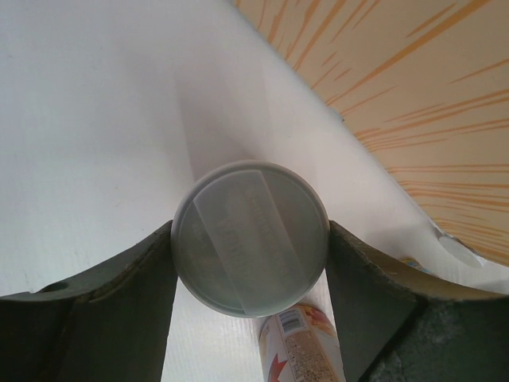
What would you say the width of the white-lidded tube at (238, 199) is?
0.065 m
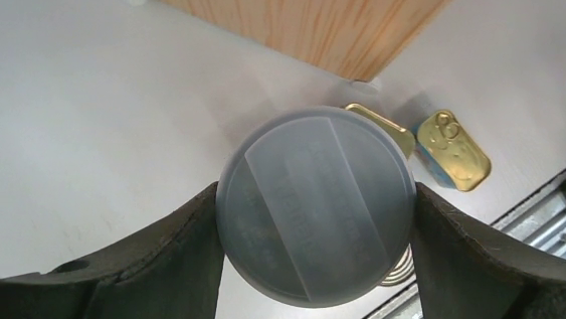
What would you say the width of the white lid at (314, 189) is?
0.066 m
